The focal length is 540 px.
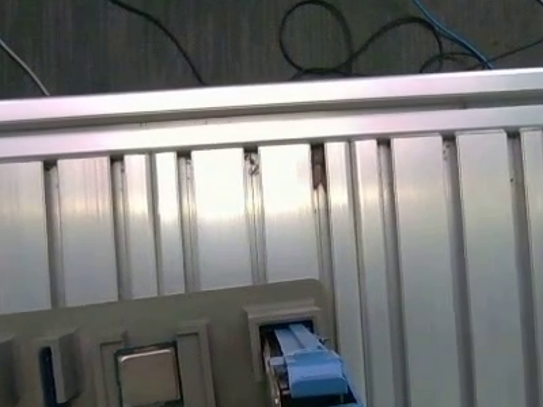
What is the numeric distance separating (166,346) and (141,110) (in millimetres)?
140

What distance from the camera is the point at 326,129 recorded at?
1.078 ft

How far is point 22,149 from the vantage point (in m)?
0.32

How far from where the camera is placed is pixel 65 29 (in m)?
1.20

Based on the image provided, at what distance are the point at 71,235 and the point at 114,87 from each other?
36.98 inches

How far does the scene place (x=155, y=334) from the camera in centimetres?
30.0

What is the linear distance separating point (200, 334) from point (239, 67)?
38.62 inches

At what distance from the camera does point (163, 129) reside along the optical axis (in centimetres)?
32.6

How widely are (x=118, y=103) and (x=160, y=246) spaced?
0.09 metres

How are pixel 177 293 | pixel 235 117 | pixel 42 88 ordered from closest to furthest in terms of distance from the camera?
pixel 177 293 < pixel 235 117 < pixel 42 88

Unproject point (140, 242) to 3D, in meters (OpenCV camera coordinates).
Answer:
(-0.078, 0.023, 0.316)

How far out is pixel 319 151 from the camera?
1.088 ft

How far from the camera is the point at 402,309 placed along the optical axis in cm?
32.1

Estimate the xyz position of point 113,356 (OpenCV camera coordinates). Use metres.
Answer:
(-0.088, 0.085, 0.291)

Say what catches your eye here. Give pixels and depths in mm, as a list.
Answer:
- grey tray (220,308): 305 mm
- small square chip (148,379): 290 mm

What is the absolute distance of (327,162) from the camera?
327mm

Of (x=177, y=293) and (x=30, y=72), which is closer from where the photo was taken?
(x=177, y=293)

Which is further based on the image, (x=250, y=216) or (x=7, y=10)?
(x=7, y=10)
